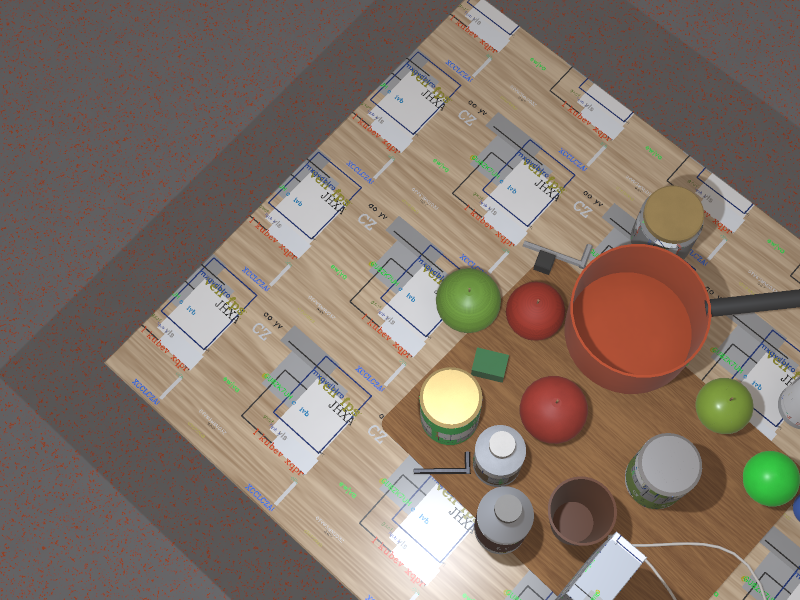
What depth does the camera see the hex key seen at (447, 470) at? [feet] 5.0 feet.
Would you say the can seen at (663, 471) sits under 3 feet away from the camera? No.
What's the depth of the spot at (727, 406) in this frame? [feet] 4.9 feet.
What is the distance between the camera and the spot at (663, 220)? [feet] 5.0 feet.
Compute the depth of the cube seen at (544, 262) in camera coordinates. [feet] 5.2 feet.
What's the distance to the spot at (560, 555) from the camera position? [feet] 4.9 feet.
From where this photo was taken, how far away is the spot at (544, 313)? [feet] 5.0 feet.
